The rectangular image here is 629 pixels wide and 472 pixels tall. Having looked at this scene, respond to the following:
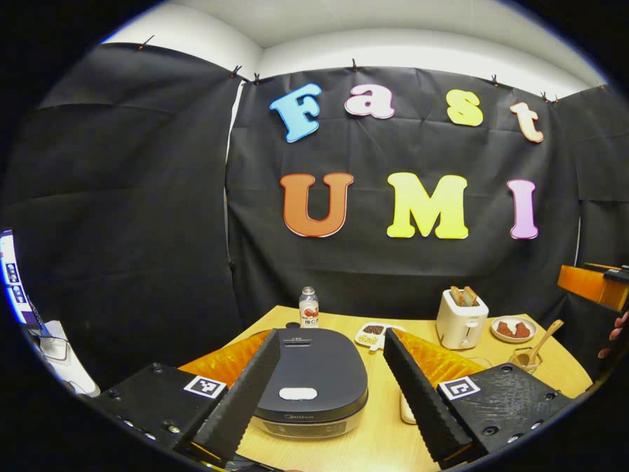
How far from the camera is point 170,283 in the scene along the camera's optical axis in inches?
28.97

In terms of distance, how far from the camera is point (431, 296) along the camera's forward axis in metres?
0.775

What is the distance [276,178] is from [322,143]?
0.269 m

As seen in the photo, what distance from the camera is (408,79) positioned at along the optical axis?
716 mm

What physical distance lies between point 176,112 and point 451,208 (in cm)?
120.0

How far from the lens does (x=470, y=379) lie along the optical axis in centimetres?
5.5

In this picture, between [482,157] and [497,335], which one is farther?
[482,157]

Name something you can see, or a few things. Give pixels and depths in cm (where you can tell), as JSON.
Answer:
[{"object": "dark grey rice cooker", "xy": [310, 382]}, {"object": "wooden table", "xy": [377, 445]}, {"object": "white toaster", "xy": [461, 320], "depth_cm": 45.5}, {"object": "wooden spoon", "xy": [550, 335]}, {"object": "small bottle", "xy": [308, 308], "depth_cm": 64.0}, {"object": "divided snack dish", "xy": [372, 335], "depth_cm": 61.0}]

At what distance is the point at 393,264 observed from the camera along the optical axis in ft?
2.735

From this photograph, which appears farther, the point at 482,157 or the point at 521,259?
the point at 482,157

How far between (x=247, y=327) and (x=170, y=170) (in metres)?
0.933

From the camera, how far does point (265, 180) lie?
3.164ft

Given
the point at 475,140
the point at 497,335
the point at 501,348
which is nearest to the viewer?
the point at 501,348

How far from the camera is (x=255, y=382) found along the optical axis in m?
0.088

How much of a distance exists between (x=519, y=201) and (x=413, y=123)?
0.568 m

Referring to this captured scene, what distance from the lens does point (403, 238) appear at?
2.689 feet

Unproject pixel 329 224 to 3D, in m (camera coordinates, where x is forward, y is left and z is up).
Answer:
(0.910, -0.059, 0.055)

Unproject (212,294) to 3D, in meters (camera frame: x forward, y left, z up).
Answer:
(0.919, 0.475, -0.300)
